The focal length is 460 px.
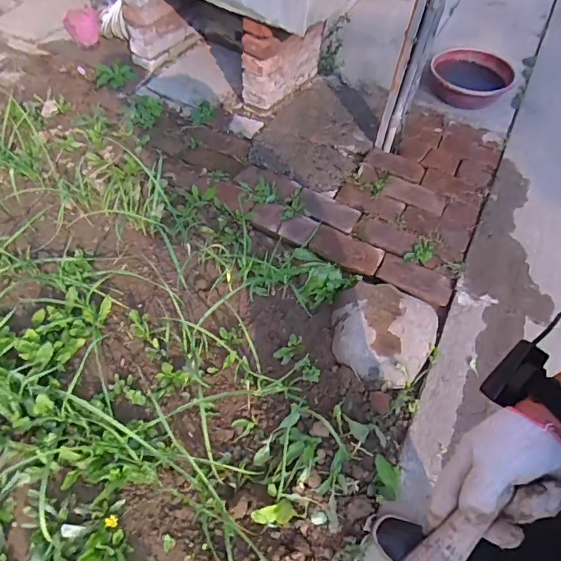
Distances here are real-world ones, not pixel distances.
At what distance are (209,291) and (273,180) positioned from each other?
1.566 feet

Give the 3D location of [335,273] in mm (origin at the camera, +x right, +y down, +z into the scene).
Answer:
(177, -24, 1496)

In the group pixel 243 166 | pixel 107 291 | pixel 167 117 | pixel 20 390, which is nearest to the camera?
pixel 20 390

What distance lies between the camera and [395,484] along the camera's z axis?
111.4 centimetres

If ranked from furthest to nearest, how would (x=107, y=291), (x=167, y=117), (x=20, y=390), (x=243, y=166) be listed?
(x=167, y=117) > (x=243, y=166) > (x=107, y=291) > (x=20, y=390)

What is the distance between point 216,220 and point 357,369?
2.289ft

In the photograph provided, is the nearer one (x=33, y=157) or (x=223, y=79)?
(x=33, y=157)

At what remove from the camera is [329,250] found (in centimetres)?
152.0

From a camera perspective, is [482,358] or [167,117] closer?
[482,358]

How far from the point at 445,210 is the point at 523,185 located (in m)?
0.351

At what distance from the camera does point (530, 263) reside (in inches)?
60.06

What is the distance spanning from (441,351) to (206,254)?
0.784m

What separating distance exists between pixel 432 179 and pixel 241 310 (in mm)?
880

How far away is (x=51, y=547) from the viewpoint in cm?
99.3

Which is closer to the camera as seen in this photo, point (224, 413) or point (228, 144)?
point (224, 413)

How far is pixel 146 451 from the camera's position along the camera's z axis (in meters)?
1.090

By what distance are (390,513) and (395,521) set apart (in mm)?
20

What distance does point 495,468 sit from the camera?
1.316 ft

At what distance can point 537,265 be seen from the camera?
1.531m

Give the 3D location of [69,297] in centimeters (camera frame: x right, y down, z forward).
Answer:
(-61.4, 4.9, 135.2)

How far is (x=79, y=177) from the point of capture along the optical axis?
5.532 feet

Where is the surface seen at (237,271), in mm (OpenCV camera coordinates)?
(-138, -29, 1495)

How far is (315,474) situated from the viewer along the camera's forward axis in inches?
44.13
